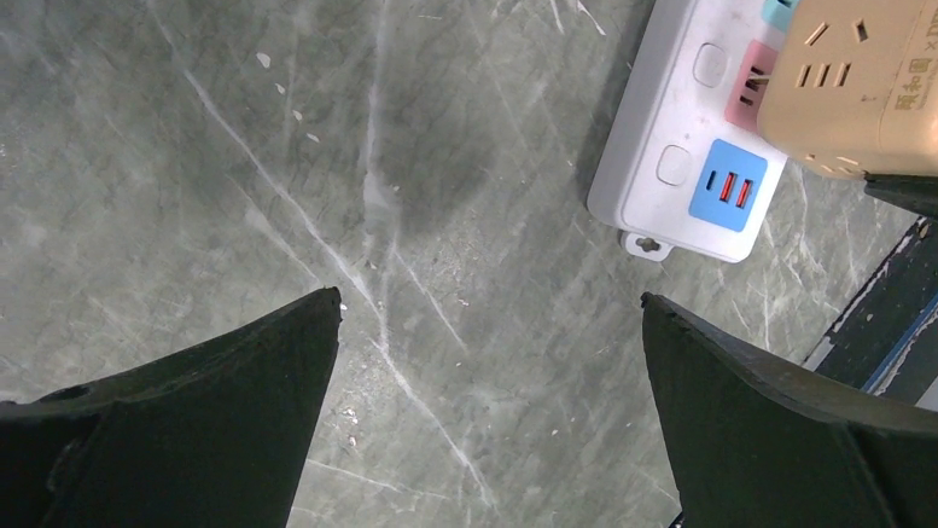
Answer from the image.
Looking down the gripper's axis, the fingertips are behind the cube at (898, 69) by 2.1 inches.
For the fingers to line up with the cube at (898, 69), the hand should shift 4.7 inches to the right.
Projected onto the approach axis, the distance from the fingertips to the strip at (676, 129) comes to 3.4 inches.
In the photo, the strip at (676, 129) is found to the right of the gripper.
